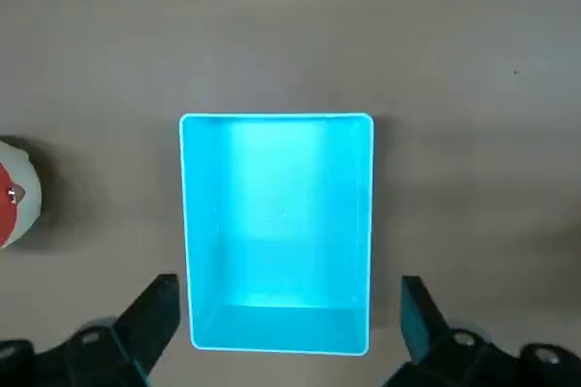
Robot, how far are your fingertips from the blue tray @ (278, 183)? roughly 42.4 centimetres
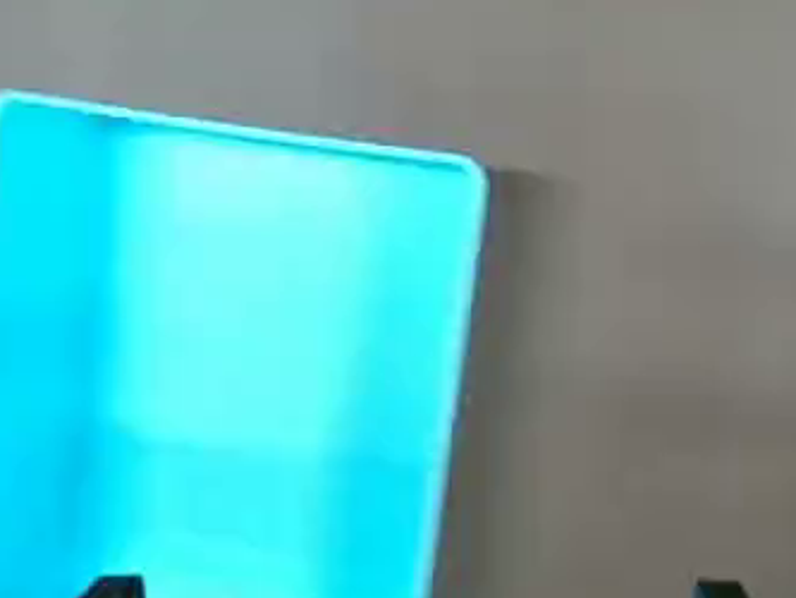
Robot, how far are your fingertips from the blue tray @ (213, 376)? roughly 43.5 centimetres
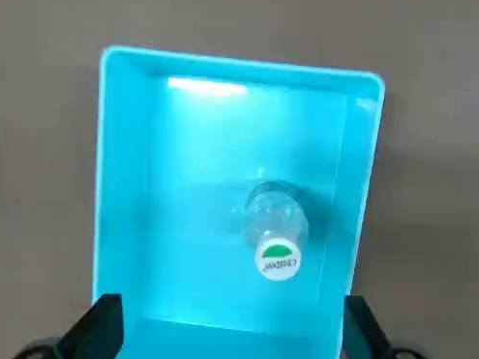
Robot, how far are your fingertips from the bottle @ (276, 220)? roughly 13.1 centimetres
